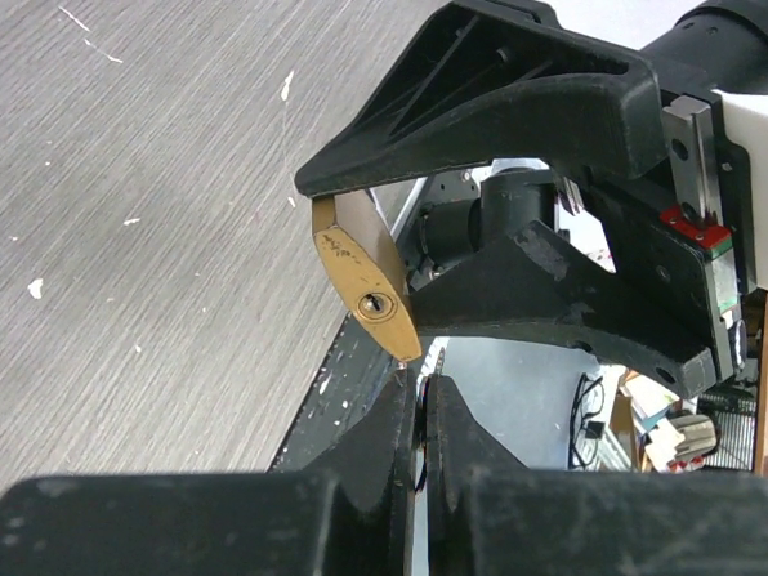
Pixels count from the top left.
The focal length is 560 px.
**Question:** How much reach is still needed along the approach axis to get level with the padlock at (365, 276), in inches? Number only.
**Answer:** 1.8

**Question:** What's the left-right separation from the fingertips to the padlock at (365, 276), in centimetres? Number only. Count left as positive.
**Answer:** +1.7

